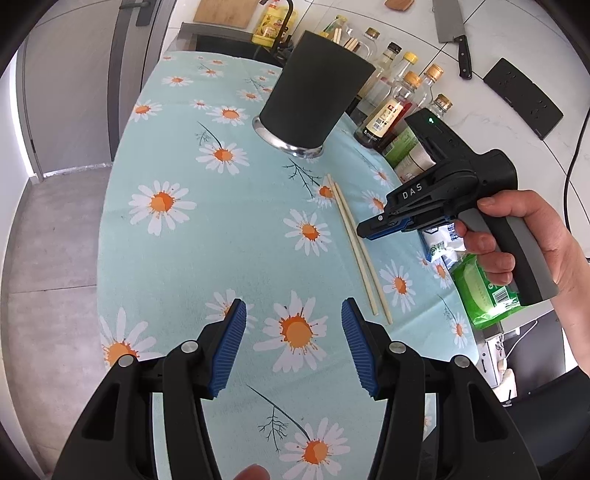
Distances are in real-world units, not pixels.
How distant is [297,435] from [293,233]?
0.181 m

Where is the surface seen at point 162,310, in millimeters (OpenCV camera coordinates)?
(-94, 44, 134)

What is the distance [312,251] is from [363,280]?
0.065 meters

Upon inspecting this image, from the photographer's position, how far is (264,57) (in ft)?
2.279

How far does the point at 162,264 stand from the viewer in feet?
0.492

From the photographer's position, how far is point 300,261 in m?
0.210

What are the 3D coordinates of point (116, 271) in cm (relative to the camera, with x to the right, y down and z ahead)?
(-13.3, 1.8, 12.9)

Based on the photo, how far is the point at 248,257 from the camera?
0.618ft

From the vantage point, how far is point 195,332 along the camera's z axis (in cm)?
13.9

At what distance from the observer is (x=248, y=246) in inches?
7.62

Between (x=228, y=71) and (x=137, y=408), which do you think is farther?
(x=228, y=71)

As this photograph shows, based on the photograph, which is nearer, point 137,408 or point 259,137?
point 137,408

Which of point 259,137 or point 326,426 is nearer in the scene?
point 326,426

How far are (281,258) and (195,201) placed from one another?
3.73 inches

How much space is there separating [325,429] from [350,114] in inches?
23.94

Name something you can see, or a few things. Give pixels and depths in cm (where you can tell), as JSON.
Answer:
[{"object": "daisy-print tablecloth", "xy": [192, 258], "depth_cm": 16.5}, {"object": "cleaver", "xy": [451, 29]}, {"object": "black utensil holder", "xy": [313, 92], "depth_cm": 22.7}, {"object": "green packet", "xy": [483, 288], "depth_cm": 29.0}]

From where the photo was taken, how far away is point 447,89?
322mm

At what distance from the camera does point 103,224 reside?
5.41 inches
